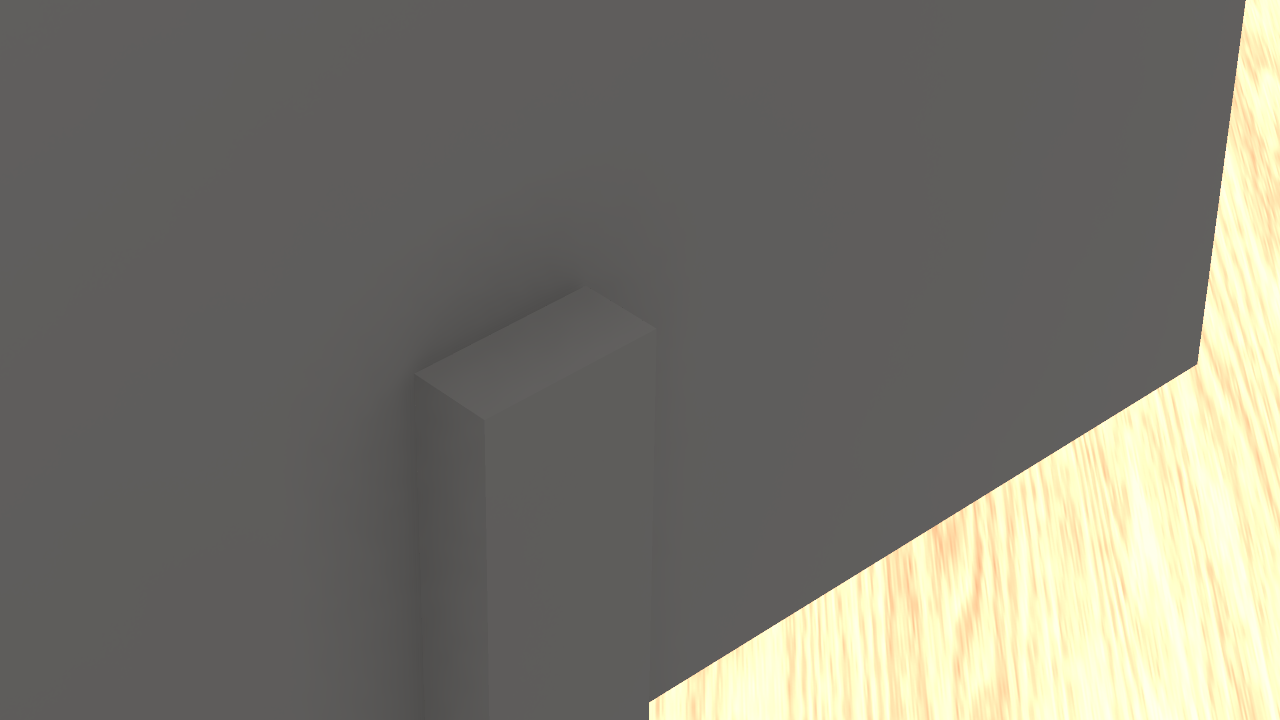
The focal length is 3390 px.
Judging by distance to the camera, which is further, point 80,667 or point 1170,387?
point 1170,387

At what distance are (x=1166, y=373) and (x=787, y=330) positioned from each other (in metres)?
0.199

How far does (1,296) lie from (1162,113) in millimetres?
409

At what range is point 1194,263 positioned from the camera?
1038 millimetres

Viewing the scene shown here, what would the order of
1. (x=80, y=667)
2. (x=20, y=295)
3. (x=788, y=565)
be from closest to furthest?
(x=20, y=295) < (x=80, y=667) < (x=788, y=565)

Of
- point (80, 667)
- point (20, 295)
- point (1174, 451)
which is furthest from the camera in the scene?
point (1174, 451)

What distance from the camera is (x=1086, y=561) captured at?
1.193 metres

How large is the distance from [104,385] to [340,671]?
130 mm

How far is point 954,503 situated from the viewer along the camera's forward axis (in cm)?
100.0

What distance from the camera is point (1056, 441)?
1026mm

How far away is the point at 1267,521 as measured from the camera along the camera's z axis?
1.213 m

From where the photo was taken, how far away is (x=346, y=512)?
805 millimetres

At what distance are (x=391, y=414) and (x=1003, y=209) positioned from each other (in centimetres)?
22.5

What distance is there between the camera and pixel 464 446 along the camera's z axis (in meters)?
0.794

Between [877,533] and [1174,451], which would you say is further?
[1174,451]

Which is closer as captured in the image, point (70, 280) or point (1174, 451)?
point (70, 280)

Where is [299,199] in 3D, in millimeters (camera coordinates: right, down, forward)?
(-75, -35, 746)

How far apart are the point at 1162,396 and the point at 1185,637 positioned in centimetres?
14.1

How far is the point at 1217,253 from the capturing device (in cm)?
135.5

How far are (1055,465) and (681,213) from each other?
42.4 cm

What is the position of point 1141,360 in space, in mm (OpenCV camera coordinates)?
(154, 0, 1041)

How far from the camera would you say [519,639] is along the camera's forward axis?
32.68 inches

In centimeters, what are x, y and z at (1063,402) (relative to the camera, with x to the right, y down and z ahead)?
(12.7, 1.3, 101.9)
